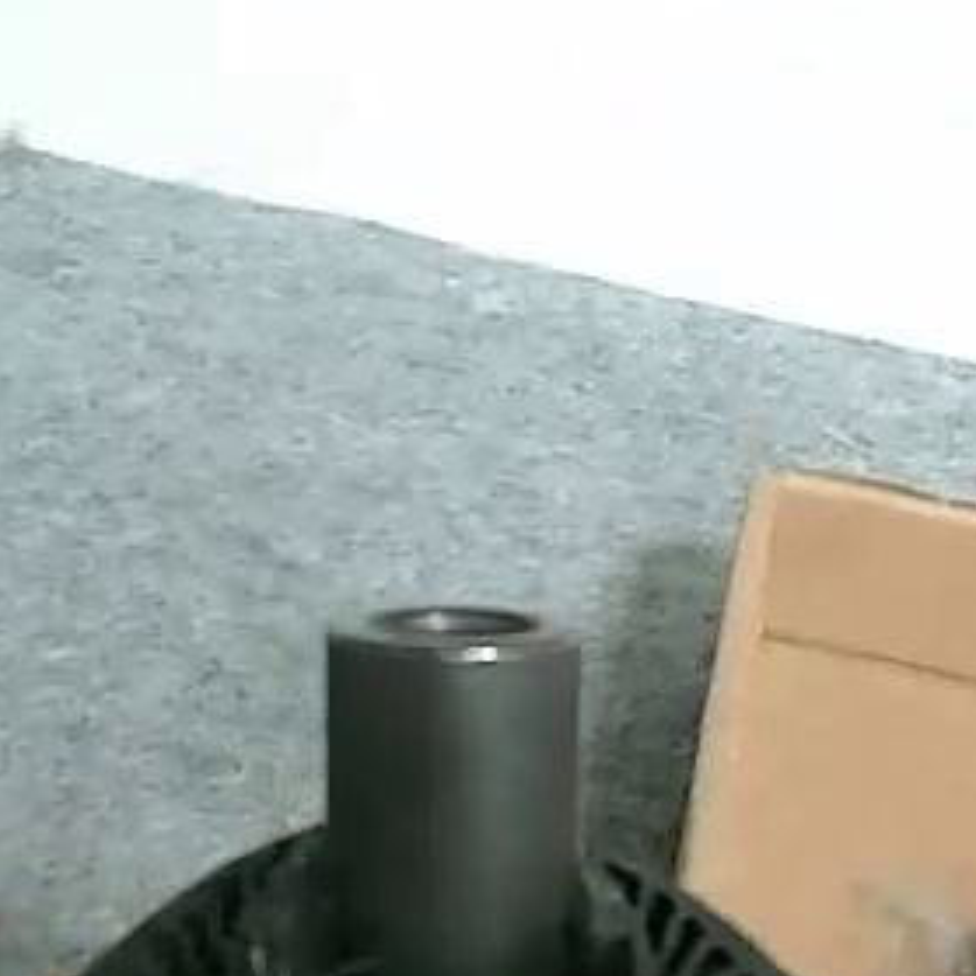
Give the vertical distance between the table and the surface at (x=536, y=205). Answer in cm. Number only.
1.6

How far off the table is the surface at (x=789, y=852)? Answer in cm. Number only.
0.0

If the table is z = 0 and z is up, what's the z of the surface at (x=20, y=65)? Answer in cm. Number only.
2.3

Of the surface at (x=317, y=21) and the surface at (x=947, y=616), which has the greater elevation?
surface at (x=317, y=21)

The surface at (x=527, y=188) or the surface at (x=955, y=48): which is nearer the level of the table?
surface at (x=527, y=188)

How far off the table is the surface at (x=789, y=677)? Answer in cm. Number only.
0.0

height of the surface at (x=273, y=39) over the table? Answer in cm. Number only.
4.8

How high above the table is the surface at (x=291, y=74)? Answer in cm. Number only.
3.9

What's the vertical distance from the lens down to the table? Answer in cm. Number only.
20.6

